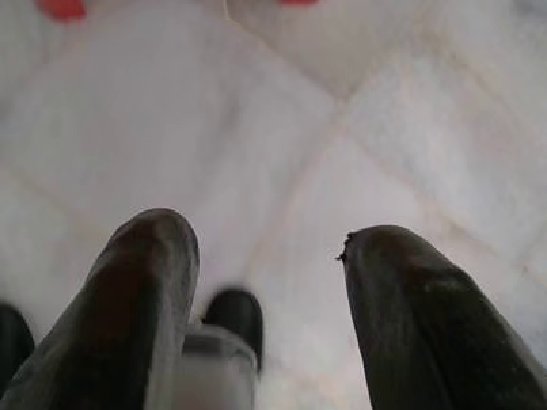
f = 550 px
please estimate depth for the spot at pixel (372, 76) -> 0.626 metres.
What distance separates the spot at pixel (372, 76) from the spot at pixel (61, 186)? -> 0.377 metres.
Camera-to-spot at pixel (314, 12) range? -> 0.621 metres.
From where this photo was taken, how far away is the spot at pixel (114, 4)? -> 0.609 metres.
